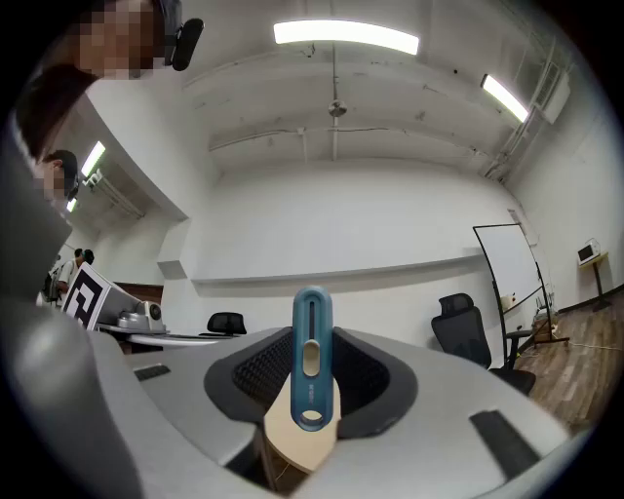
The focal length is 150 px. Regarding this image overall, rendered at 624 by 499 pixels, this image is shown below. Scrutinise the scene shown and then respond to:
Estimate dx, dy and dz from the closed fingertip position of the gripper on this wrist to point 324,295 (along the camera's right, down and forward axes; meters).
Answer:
(0.015, -0.019, 0.000)

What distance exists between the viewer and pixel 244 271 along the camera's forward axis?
1.19 m

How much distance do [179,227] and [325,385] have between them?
1882mm

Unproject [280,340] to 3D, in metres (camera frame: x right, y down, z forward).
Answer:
(-0.021, 0.058, 0.085)

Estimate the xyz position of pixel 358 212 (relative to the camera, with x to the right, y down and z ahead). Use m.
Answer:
(0.439, -0.367, 1.364)

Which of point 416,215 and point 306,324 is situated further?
point 416,215

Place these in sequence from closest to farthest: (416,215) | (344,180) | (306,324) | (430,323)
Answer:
(306,324), (430,323), (416,215), (344,180)

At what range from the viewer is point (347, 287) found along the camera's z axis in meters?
1.22

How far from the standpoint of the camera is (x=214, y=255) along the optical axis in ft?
4.19

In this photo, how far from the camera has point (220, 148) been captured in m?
1.48

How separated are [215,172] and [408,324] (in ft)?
9.35

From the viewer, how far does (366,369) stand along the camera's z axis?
0.210 feet

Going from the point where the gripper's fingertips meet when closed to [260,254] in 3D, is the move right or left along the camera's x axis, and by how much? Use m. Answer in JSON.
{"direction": "left", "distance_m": 0.453}

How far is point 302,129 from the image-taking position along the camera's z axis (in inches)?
52.12

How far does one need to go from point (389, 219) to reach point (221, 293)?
178.3 cm

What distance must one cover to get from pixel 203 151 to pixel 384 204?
2.25 meters

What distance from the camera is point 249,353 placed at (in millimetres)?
62

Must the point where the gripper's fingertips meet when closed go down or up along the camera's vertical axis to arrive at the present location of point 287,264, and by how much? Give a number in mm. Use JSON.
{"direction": "down", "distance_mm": 62}

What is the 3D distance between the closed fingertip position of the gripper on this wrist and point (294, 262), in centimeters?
109.8

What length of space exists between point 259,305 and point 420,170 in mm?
2584

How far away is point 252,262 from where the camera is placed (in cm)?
122.1

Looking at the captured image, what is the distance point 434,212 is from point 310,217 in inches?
53.69

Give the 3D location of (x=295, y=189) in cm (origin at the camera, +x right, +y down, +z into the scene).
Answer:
(-19.1, -68.1, 155.2)

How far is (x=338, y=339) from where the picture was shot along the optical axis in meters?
0.09

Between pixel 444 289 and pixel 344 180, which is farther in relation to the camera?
pixel 344 180

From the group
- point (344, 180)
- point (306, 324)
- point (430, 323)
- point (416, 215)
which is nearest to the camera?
point (306, 324)
